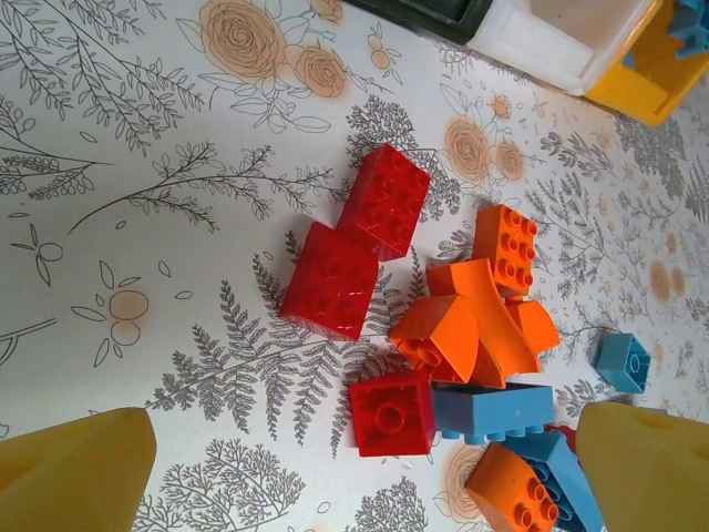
Q1. left or right: which way should the blue brick at x=476, y=412 move to be centred horizontally in the shot?
A) right
B) left
A1. B)

Q2. Express, in the camera's frame, the shift needed to bring the blue brick at x=476, y=412 to the location of the red lego at x=388, y=196: left/right, up/down, forward/back.
A) 4.2 centimeters to the right; 10.2 centimeters up; 0.2 centimeters forward
B) 4.2 centimeters to the left; 10.2 centimeters down; 0.2 centimeters forward
C) 4.2 centimeters to the right; 10.2 centimeters down; 0.2 centimeters forward
D) 4.2 centimeters to the left; 10.2 centimeters up; 0.2 centimeters forward
A2. D)

Q3. Estimate the width of the red lego at x=388, y=196: is it below 1.8 centimeters?
A) Yes
B) No
A3. B)

